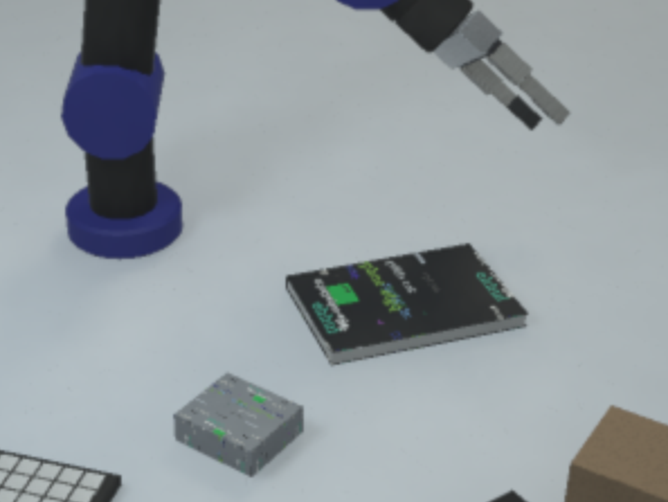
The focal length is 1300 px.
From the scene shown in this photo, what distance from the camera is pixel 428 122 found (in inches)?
64.59

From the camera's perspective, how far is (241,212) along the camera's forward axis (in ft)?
4.729

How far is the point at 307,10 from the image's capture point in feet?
6.426

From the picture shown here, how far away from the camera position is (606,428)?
3.477ft

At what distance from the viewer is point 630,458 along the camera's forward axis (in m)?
1.029

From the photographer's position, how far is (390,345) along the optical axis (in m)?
1.218
